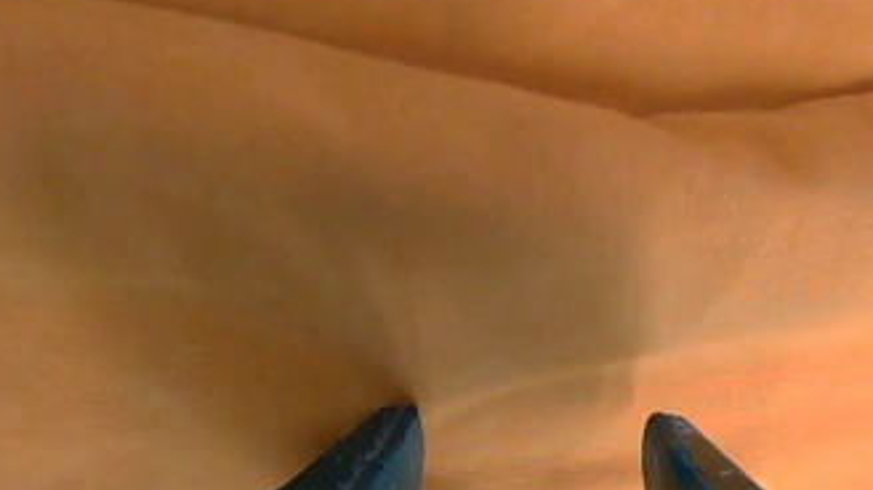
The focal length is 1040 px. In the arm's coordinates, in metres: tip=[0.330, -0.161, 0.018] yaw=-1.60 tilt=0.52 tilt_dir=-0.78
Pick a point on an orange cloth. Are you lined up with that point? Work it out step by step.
Orange cloth: at (725, 1)
Going straight down, the gripper lands at: (510, 425)
Error right in the image ≈ 0.031 m
Error up in the image ≈ 0.059 m
Image right, in the arm's axes = (cos(yaw), sin(yaw)) = (cos(-1.60), sin(-1.60)) = (-0.029, -1.000)
Image up, in the arm's axes = (-sin(yaw), cos(yaw)) = (1.000, -0.029)
Move = error right × image right + error up × image up = 0.031 × (-0.029, -1.000) + 0.059 × (1.000, -0.029) = (0.058, -0.033) m
Goal = tip + move = (0.330, -0.161) + (0.058, -0.033) = (0.388, -0.194) m
Distance to move = √(0.058² + (-0.033)²) = 0.067 m
Lined up (within 0.02 m)? 0.067 ≥ 0.02, so no
